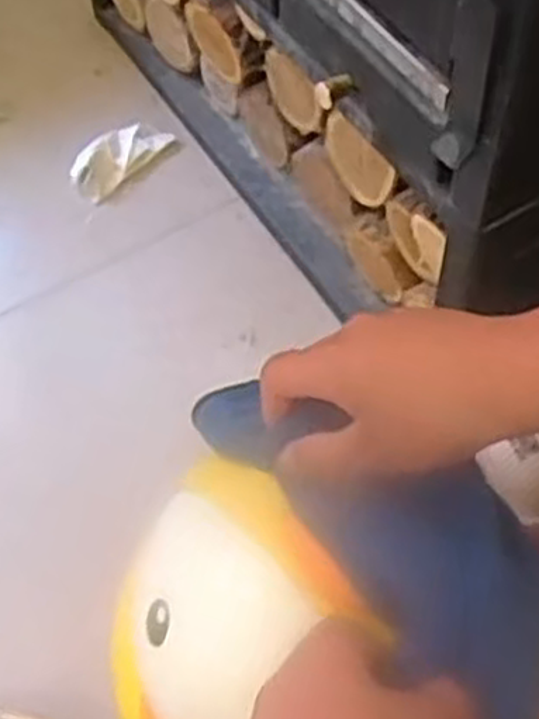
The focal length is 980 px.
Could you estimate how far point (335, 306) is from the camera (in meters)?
0.973

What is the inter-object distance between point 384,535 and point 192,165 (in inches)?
28.22

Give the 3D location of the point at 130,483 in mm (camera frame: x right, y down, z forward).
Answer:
(-134, 118, 947)

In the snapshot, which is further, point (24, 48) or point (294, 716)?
point (24, 48)

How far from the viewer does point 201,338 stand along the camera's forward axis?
0.983m

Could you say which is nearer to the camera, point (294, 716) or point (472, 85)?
point (294, 716)

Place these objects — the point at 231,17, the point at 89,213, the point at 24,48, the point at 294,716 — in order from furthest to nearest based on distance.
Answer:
the point at 24,48
the point at 89,213
the point at 231,17
the point at 294,716

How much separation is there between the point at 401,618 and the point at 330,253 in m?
0.595

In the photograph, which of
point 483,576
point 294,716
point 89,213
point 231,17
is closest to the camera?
point 294,716

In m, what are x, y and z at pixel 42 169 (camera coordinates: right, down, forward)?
(-0.245, -0.205, 1.050)

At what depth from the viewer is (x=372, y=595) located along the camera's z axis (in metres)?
0.416

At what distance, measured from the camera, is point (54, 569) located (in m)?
0.905

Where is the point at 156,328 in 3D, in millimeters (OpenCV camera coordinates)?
(-112, -31, 978)

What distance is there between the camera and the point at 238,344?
0.984 metres

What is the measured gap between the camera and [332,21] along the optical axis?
0.658 metres

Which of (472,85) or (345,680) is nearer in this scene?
(345,680)

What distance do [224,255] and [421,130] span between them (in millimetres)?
397

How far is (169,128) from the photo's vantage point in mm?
1081

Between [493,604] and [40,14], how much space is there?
1.012 meters

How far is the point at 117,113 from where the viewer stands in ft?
3.601

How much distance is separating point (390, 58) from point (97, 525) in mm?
525

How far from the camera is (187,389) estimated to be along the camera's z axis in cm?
97.6
